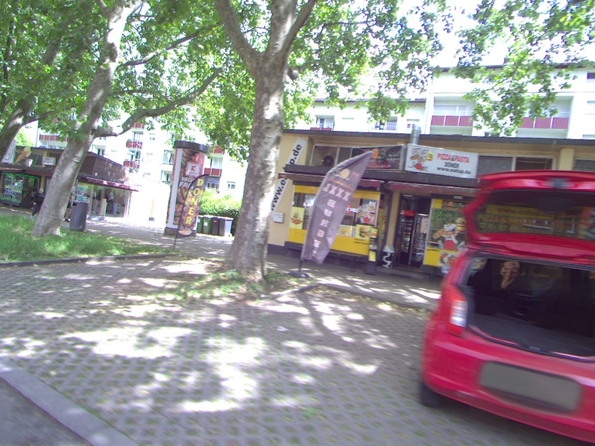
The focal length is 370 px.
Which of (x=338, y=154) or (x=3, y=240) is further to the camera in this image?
(x=338, y=154)

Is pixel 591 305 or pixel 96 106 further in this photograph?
pixel 96 106

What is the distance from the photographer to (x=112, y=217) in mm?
24807

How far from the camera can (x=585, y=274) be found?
277 centimetres

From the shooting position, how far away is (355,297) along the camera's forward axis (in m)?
7.25

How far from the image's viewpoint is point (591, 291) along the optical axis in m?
4.05

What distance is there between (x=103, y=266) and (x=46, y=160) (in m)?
19.6

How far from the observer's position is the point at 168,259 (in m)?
9.77

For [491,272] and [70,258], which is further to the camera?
[70,258]

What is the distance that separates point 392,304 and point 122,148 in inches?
2268

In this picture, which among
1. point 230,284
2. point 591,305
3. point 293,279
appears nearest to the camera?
point 591,305

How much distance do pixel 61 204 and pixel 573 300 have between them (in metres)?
10.7

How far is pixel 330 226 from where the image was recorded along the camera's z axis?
8332mm

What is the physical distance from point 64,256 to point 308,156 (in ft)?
26.1

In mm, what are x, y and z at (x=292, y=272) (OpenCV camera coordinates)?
(-111, 1088, 8321)

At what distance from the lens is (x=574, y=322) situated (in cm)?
340

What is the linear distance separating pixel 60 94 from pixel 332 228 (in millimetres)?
6515

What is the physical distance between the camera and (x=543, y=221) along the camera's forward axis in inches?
109

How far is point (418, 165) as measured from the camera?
1022 centimetres

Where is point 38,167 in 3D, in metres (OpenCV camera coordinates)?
(-17.14, -3.57, 25.04)

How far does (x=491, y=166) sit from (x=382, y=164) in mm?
3245

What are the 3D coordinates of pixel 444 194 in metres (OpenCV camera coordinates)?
(3.79, -0.71, 9.36)

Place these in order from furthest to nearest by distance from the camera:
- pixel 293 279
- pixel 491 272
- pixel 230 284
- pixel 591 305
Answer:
pixel 293 279 > pixel 230 284 > pixel 491 272 > pixel 591 305
